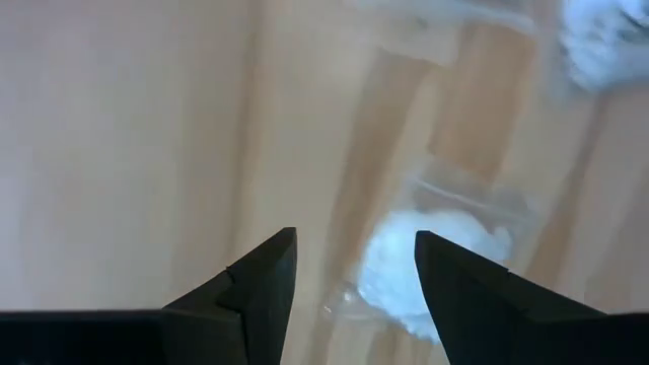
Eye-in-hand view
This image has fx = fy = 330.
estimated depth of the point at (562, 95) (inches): 6.9
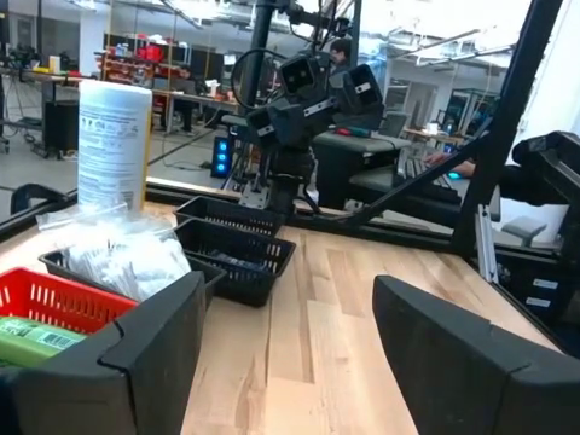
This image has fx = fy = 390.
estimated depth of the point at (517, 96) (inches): 25.2
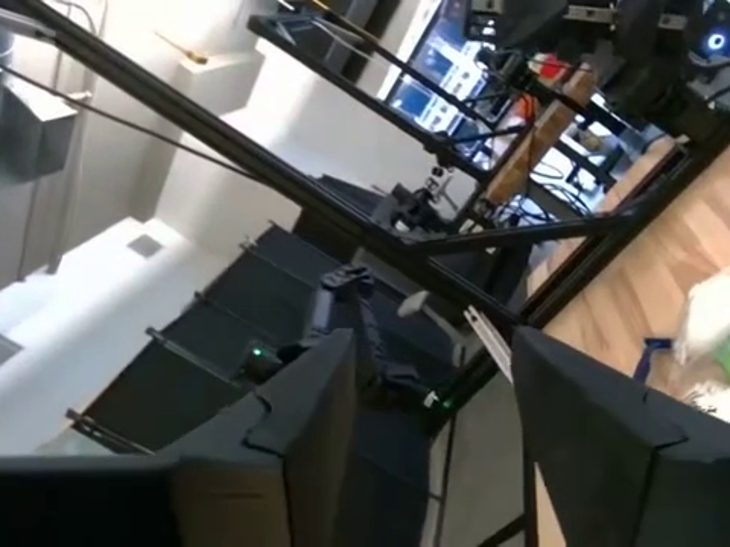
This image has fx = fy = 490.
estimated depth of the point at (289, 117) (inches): 173.6
